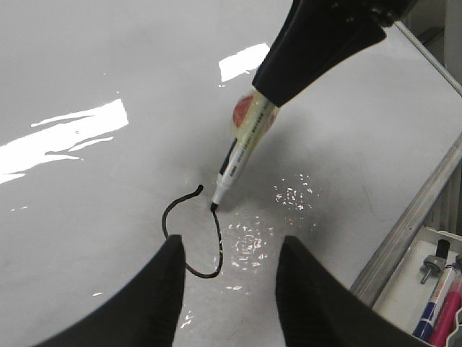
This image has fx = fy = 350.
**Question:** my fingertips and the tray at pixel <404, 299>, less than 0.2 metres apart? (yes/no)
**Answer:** No.

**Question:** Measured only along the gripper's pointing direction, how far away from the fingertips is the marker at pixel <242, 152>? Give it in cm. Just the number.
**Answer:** 13.2

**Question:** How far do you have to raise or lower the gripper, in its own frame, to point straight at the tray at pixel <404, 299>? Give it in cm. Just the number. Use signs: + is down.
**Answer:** 26.3

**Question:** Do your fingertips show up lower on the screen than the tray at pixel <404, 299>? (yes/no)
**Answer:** No.

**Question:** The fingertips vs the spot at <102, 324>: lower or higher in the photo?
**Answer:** Higher.

